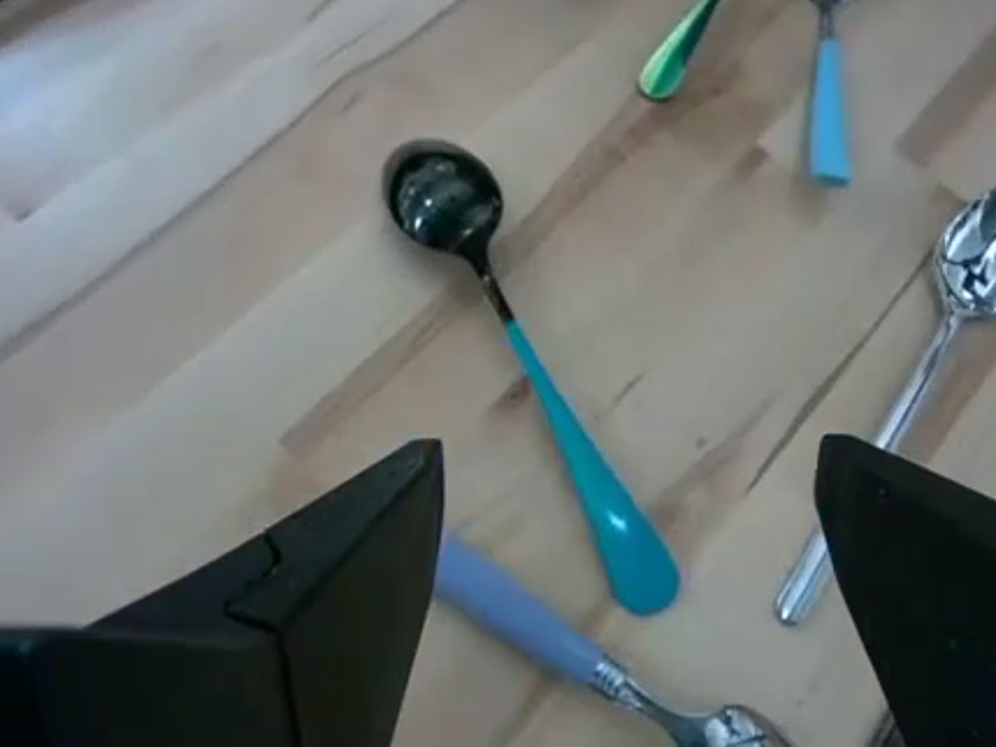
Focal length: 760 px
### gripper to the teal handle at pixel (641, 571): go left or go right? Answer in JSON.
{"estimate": "right"}

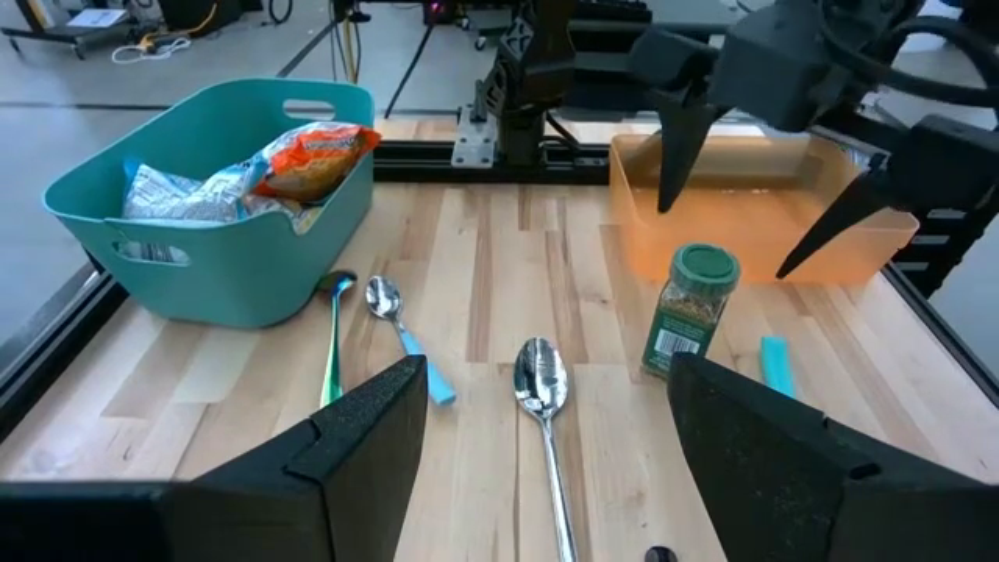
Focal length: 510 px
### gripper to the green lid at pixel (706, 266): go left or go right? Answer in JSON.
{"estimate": "right"}

